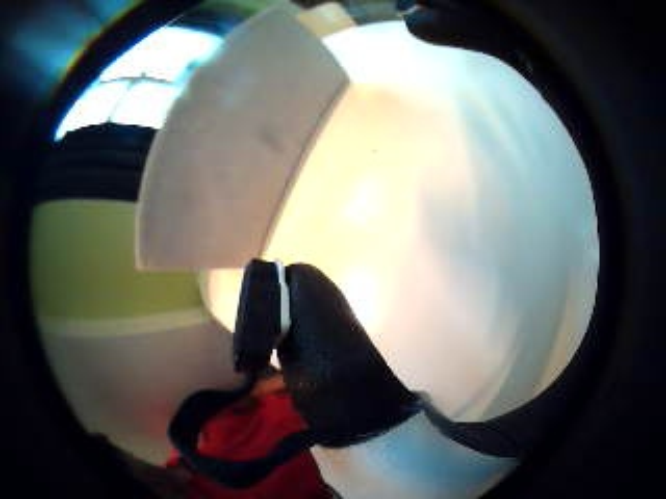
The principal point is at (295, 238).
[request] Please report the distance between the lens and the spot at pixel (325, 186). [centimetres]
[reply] Roughly 18.1 centimetres.
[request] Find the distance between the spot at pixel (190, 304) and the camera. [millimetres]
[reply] It's 446 millimetres away.
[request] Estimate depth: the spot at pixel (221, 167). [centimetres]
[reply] I'd estimate 13.8 centimetres.
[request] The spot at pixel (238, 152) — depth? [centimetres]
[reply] It's about 14.0 centimetres away.
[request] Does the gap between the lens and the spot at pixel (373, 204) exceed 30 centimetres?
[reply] no
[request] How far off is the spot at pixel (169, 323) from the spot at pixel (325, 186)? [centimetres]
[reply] Just about 49.5 centimetres.
